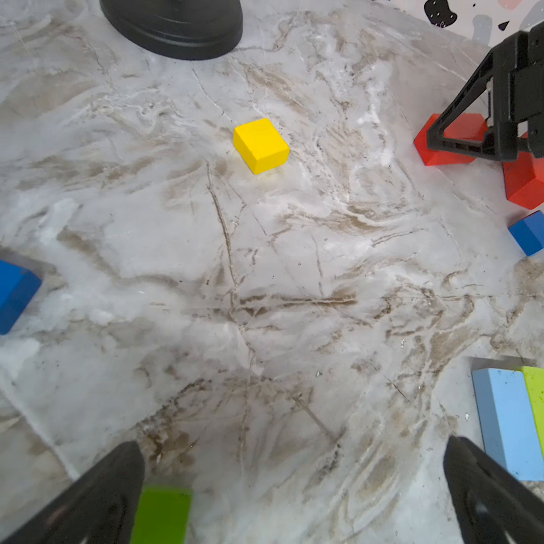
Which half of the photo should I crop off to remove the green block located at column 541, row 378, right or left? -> right
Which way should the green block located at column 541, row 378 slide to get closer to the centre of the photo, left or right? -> left
